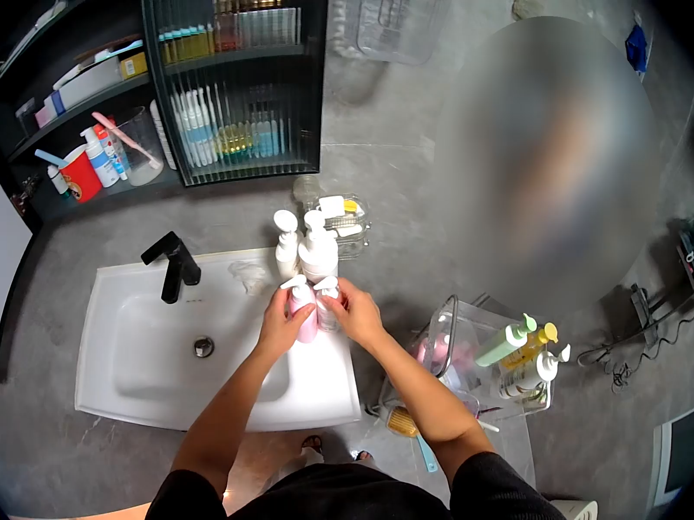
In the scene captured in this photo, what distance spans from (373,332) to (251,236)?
41.2 centimetres

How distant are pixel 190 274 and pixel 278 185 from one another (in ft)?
1.070

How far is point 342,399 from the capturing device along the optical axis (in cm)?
52.3

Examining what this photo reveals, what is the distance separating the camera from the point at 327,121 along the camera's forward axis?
1.482 ft

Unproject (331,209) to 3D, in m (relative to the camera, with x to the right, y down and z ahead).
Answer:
(-0.033, -0.112, 0.578)

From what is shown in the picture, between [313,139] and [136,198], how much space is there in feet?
1.784

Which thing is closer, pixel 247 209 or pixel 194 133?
pixel 194 133

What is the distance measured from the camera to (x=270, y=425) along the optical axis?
501mm

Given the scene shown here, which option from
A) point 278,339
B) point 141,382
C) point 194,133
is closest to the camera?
point 194,133

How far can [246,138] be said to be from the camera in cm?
35.2

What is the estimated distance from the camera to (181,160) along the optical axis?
0.340 m

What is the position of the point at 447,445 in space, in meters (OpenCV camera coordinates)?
(0.145, 0.257, 0.288)

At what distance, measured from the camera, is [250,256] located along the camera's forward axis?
69.3 centimetres

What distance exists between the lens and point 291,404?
51.9 centimetres

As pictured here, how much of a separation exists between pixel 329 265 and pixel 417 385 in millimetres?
274

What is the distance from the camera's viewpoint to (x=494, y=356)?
598mm

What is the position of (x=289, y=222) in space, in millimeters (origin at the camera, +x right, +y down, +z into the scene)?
(-102, -68, 468)

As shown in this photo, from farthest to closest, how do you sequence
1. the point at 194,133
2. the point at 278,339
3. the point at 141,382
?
the point at 141,382
the point at 278,339
the point at 194,133

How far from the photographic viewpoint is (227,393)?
32.4 centimetres

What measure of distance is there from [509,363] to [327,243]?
626mm

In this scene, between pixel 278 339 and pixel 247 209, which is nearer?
pixel 278 339

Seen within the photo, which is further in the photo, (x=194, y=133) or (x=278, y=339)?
(x=278, y=339)

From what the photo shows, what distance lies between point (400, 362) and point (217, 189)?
20.88 inches
